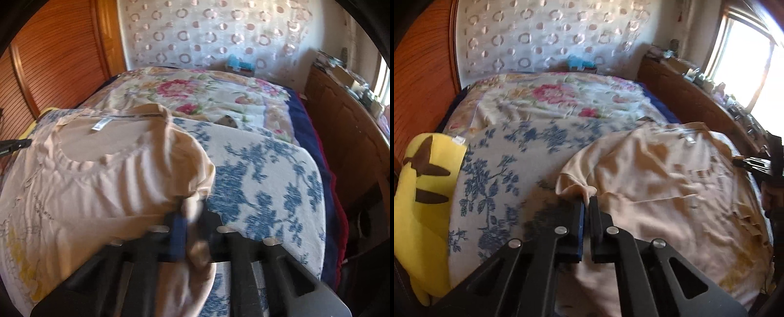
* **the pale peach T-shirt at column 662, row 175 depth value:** 16.5 centimeters
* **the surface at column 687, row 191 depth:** 16.6 centimeters
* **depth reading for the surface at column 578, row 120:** 21.5 centimeters
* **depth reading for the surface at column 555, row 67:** 154.5 centimeters
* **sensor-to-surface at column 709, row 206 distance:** 15.8 centimeters
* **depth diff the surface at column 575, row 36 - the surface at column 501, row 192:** 117.0 centimeters
